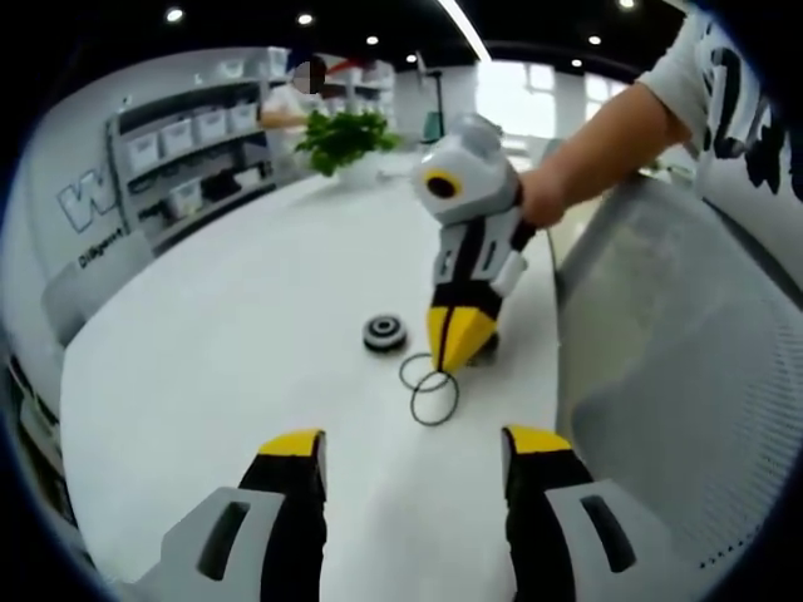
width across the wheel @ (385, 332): 1.6 inches
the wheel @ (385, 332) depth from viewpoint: 9.7 inches
